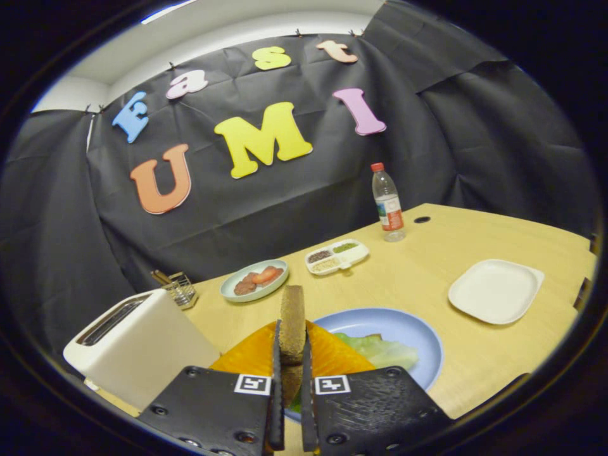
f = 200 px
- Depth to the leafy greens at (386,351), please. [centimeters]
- 16 centimeters.
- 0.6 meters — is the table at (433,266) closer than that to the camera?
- Yes.
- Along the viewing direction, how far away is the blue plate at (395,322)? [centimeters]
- 22 centimeters.
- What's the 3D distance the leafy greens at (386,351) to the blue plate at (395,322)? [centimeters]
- 6 centimeters.
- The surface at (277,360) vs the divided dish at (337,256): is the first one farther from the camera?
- No.
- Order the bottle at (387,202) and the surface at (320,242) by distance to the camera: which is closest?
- The bottle at (387,202).
